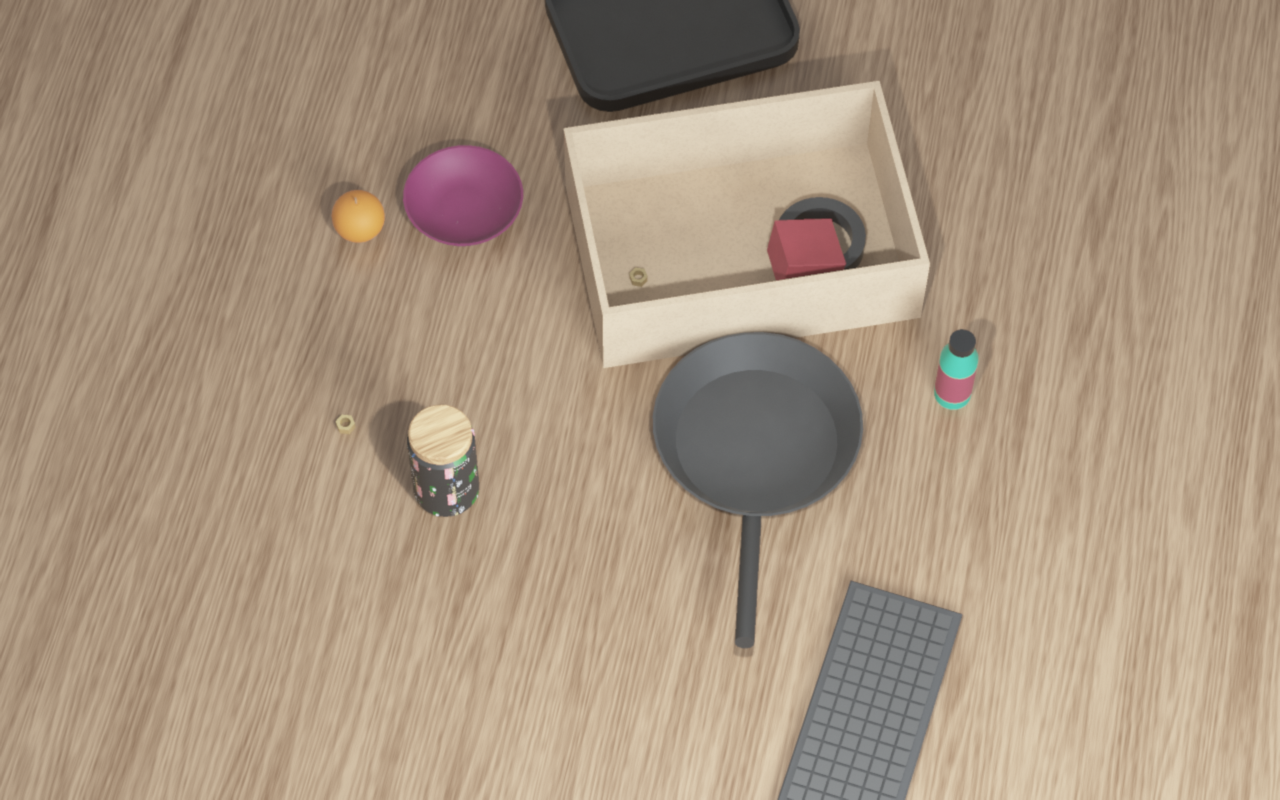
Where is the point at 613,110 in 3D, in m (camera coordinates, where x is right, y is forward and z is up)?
(-0.033, 3.616, 0.355)

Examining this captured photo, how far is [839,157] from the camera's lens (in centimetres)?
358.3

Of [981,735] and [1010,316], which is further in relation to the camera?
[1010,316]

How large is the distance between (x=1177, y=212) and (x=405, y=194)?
92.8cm

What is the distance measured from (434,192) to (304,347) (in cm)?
25.9

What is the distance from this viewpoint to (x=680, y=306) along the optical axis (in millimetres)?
3351

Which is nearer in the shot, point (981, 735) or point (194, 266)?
point (981, 735)

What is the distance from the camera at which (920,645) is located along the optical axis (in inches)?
127.87

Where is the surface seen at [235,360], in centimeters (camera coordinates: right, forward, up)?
(-47.3, 344.3, 4.6)

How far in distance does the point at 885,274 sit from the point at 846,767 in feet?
1.90

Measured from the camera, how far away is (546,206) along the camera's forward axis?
355.0 centimetres

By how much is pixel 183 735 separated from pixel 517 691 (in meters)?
0.37

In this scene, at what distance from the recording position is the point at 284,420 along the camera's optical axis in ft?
11.17

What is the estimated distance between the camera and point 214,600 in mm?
3290

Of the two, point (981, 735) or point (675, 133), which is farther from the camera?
point (675, 133)

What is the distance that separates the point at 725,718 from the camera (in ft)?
10.57

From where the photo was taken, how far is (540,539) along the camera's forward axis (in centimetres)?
332.9
